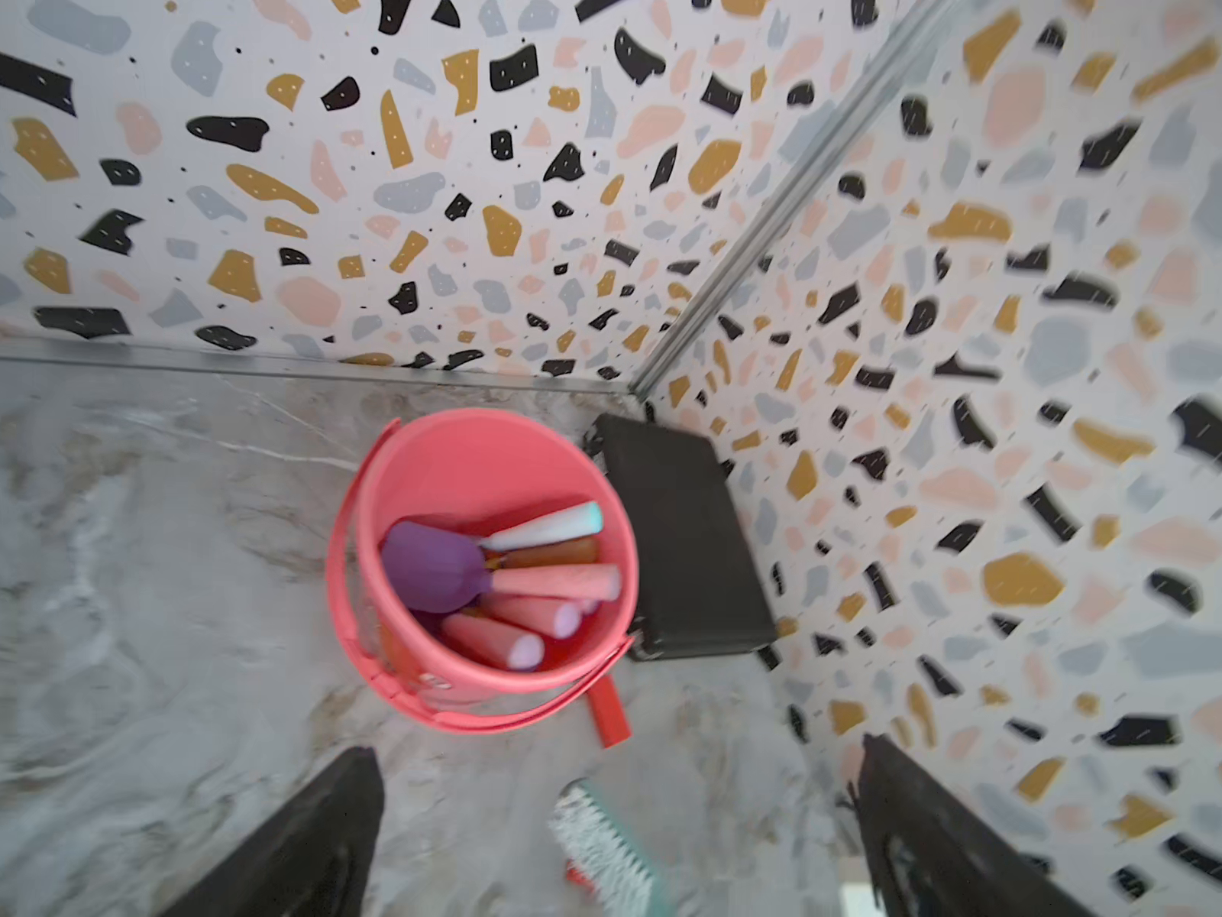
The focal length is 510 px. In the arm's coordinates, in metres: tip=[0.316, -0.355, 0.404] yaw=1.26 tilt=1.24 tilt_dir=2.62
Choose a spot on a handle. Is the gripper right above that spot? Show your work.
Handle: pixel (462, 724)
Where the gripper would land: (312, 900)
Gap right in the picture ≈ 0.054 m
Gap up in the picture ≈ 0.092 m
Picture right, in the arm's axes = (cos(yaw), sin(yaw)) = (cos(1.26), sin(1.26)) = (0.306, 0.952)
Picture up, in the arm's axes = (-sin(yaw), cos(yaw)) = (-0.952, 0.306)
Move = gap right * picture right + gap up * picture up = 0.054 * (0.306, 0.952) + 0.092 * (-0.952, 0.306) = (-0.071, 0.080) m
Goal = tip + move = (0.316, -0.355) + (-0.071, 0.080) = (0.245, -0.275) m
Length of the move = sqrt((-0.071)^2 + 0.080^2) = 0.107 m
Lined up (within 0.02 m)? 0.107 >= 0.02, so no
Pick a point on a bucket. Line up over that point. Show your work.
Bucket: pixel (472, 469)
Where the gripper would land: (312, 900)
Gap right in the picture ≈ 0.014 m
Gap up in the picture ≈ 0.274 m
Picture right, in the arm's axes = (cos(yaw), sin(yaw)) = (cos(1.26), sin(1.26)) = (0.306, 0.952)
Picture up, in the arm's axes = (-sin(yaw), cos(yaw)) = (-0.952, 0.306)
Move = gap right * picture right + gap up * picture up = 0.014 * (0.306, 0.952) + 0.274 * (-0.952, 0.306) = (-0.257, 0.097) m
Goal = tip + move = (0.316, -0.355) + (-0.257, 0.097) = (0.059, -0.258) m
Length of the move = sqrt((-0.257)^2 + 0.097^2) = 0.275 m
Already lined up (within 0.02 m)? 0.275 >= 0.02, so no
